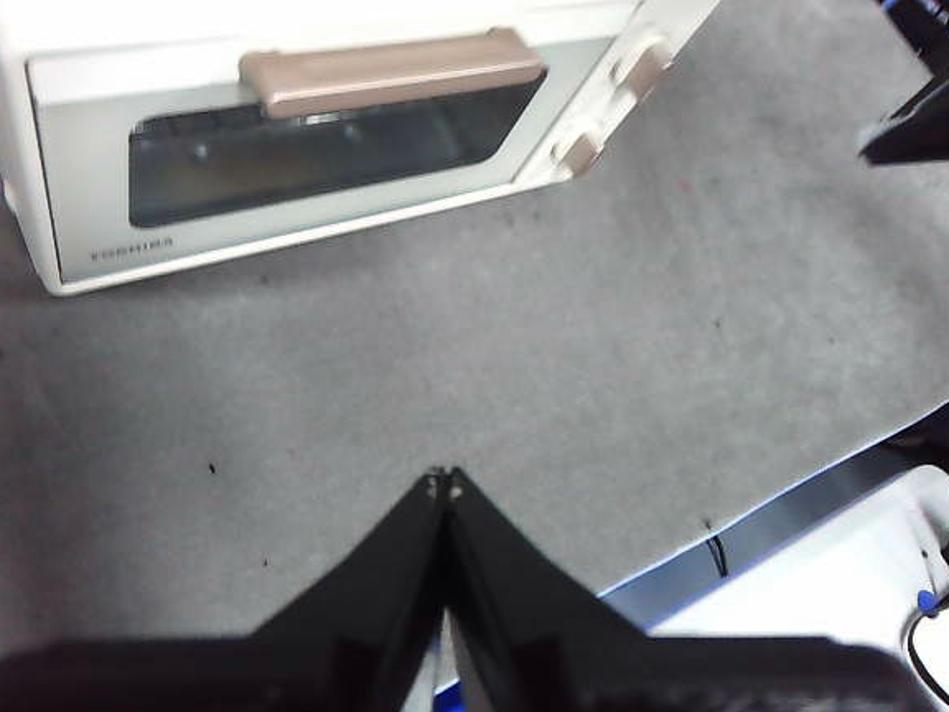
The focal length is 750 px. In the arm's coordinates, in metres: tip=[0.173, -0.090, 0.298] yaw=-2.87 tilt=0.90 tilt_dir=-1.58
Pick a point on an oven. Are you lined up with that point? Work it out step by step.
Oven: pixel (102, 20)
Where the gripper would land if lowered straight down: (253, 671)
Error right in the picture ≈ -0.094 m
Error up in the picture ≈ 0.186 m
Picture right, in the arm's axes = (cos(yaw), sin(yaw)) = (cos(-2.87), sin(-2.87)) = (-0.963, -0.268)
Picture up, in the arm's axes = (-sin(yaw), cos(yaw)) = (0.268, -0.963)
Move = error right · picture right + error up · picture up = -0.094 · (-0.963, -0.268) + 0.186 · (0.268, -0.963) = (0.140, -0.154) m
New position = tip + move = (0.173, -0.090) + (0.140, -0.154) = (0.313, -0.244) m
Length of the move = √(0.140² + (-0.154)²) = 0.208 m
Lined up (within 0.02 m)? 0.208 ≥ 0.02, so no
